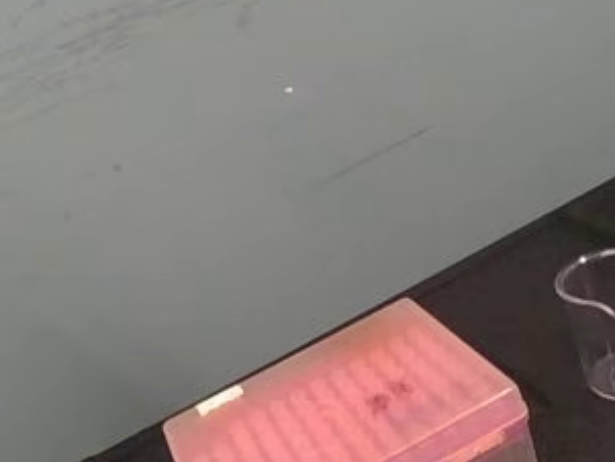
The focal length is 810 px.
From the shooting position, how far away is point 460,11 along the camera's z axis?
2.219 ft

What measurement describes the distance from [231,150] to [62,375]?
225mm

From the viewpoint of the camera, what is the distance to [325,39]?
641 mm

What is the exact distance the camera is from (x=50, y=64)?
573 mm

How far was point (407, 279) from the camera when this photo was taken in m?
0.73

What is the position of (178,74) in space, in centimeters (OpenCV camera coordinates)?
(-9.7, -11.8, 60.7)

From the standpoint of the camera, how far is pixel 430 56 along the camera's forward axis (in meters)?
0.68

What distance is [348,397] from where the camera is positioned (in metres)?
0.30

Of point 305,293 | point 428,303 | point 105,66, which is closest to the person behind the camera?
point 428,303

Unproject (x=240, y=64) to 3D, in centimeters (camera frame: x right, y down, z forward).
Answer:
(-5.2, -12.8, 62.2)

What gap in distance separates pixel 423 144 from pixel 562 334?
1.134 feet

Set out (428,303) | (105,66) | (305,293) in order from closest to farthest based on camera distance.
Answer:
(428,303) < (105,66) < (305,293)

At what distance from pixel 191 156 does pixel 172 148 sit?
0.02m

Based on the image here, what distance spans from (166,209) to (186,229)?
0.02 meters

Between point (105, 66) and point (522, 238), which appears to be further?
point (105, 66)

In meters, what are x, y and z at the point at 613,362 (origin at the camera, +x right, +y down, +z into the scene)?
(0.118, 0.051, 0.318)

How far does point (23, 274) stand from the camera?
0.61m

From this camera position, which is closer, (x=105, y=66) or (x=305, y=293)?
(x=105, y=66)

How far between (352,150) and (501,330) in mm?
309

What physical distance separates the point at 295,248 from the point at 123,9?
9.29 inches

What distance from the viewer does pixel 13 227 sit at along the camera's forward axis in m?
0.59

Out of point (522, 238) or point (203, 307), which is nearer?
point (522, 238)

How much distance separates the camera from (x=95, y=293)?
63.1 centimetres
